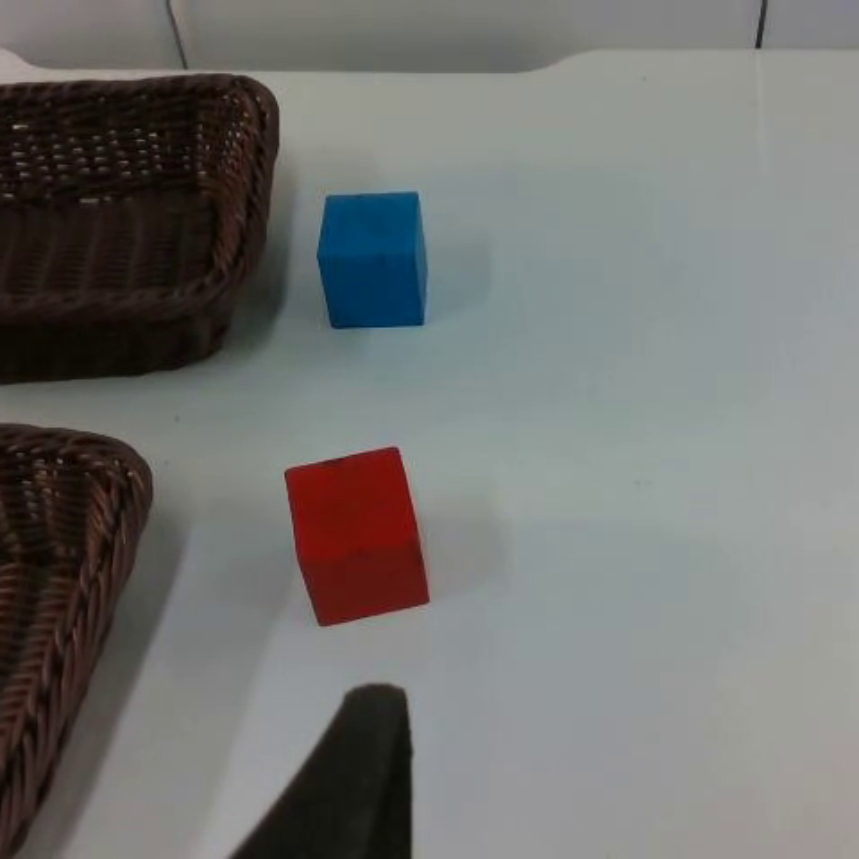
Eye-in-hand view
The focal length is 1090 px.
The nearer to the camera, of the red cube at pixel (357, 534) and the blue cube at pixel (373, 260), is the red cube.
For the blue cube at pixel (373, 260), the width is 5.3 cm.
The Euclidean distance from the red cube at pixel (357, 534) to the blue cube at pixel (373, 260) measures 16.9 cm.
